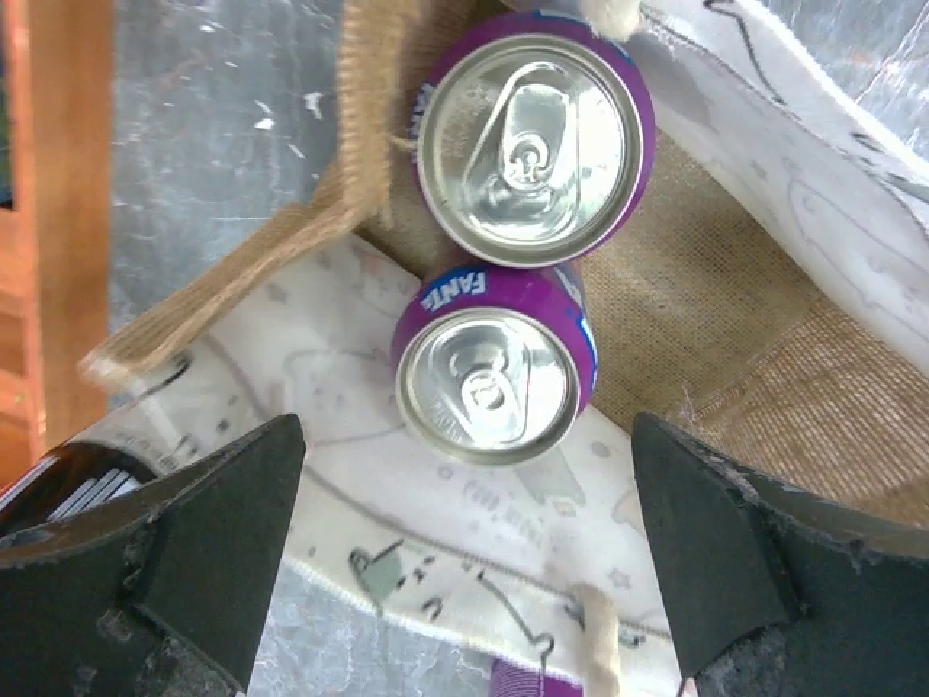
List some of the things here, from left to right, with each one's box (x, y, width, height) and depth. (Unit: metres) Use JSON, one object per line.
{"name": "orange wooden crate", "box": [0, 0, 113, 489], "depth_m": 0.217}
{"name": "black bottle", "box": [0, 405, 195, 134], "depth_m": 0.210}
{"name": "purple soda can", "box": [392, 261, 206, 205], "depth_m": 0.162}
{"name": "purple object", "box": [392, 261, 206, 151], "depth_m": 0.160}
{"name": "purple soda can", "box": [411, 10, 245, 259], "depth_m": 0.135}

